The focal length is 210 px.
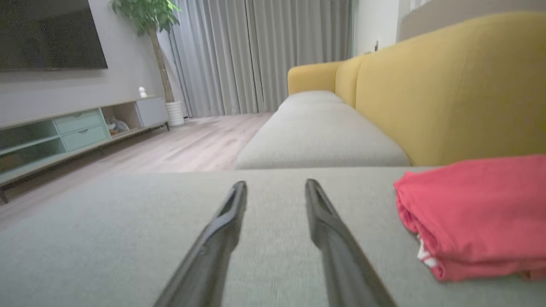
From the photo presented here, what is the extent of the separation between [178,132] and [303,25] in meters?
2.443

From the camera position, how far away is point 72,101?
6.650 ft

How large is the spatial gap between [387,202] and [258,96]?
3642mm

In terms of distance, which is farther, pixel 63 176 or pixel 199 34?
pixel 199 34

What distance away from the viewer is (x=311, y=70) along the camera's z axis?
2.606m

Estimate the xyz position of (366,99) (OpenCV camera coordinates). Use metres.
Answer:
(0.529, -0.407, 1.191)

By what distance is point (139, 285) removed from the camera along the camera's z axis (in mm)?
229

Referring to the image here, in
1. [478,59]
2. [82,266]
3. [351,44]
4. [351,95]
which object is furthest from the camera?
[351,44]

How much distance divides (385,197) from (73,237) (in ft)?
1.616

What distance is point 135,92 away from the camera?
2.777m

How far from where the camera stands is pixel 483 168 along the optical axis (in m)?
0.264

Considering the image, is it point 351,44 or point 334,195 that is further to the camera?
point 351,44

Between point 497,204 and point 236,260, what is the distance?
30.3cm

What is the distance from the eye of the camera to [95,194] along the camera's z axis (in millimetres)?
465

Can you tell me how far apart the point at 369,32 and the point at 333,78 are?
1.872ft

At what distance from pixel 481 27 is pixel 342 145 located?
404mm

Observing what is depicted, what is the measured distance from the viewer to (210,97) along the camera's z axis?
12.456 ft

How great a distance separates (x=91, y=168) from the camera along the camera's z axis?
1.819m

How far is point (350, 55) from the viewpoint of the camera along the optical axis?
3.219 m

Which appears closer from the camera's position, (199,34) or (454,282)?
(454,282)

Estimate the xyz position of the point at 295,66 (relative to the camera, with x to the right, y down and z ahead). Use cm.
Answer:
(35.1, -168.8, 339.0)

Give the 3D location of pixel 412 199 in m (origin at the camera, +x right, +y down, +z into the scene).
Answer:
(0.187, 0.039, 0.279)

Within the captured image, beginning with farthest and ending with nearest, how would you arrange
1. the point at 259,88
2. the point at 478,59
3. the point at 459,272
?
1. the point at 259,88
2. the point at 478,59
3. the point at 459,272
